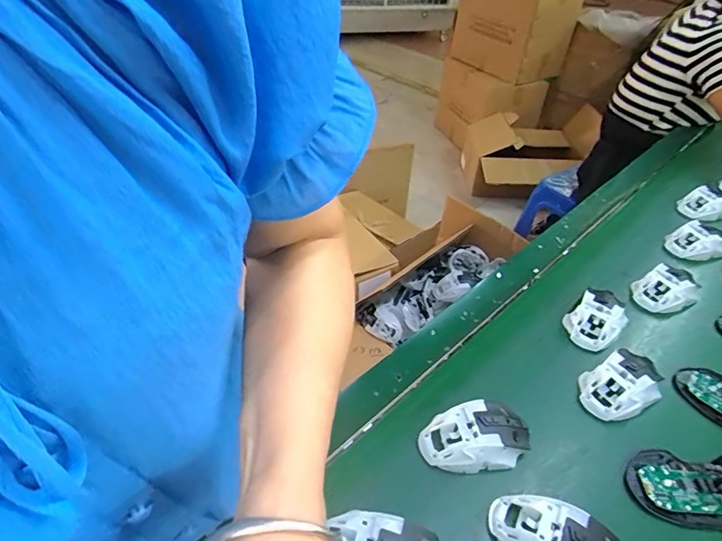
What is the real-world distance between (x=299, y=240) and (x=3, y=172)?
17.9 cm

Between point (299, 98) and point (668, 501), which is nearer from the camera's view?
point (299, 98)

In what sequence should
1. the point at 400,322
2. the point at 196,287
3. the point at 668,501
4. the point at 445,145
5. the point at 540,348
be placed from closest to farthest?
the point at 196,287
the point at 668,501
the point at 540,348
the point at 400,322
the point at 445,145

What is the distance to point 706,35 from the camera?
976 mm

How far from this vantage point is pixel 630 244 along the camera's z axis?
79.2cm

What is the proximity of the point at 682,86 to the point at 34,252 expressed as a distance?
4.275 ft

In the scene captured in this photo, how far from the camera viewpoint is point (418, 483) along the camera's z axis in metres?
0.484

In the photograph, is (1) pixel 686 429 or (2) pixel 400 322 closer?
(1) pixel 686 429

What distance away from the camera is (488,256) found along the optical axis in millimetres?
1088

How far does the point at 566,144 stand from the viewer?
6.702 ft

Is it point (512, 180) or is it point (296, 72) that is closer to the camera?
point (296, 72)

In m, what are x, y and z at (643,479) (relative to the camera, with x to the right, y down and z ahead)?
(0.284, 0.210, 0.457)

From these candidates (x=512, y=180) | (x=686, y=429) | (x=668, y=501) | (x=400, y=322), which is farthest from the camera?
(x=512, y=180)

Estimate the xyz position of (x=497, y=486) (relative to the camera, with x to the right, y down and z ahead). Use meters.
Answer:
(0.136, 0.215, 0.453)

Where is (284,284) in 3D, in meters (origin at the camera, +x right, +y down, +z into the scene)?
(-0.048, 0.009, 0.286)

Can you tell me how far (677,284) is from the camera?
0.638m

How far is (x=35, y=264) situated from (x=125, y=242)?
0.026 m

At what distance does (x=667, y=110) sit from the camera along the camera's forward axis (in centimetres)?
108.3

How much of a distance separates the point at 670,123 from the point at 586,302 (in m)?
0.781

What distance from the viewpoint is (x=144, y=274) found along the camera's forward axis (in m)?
0.161

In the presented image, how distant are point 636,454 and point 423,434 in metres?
0.227

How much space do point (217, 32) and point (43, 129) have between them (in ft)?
0.205

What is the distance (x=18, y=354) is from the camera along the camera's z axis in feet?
0.486
